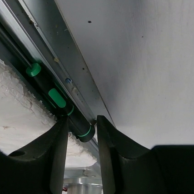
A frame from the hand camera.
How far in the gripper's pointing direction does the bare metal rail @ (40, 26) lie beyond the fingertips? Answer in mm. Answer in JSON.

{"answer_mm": 7}

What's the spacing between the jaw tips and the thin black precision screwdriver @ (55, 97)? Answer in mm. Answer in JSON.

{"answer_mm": 34}

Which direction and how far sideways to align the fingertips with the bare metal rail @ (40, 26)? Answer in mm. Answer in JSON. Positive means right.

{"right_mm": -21}

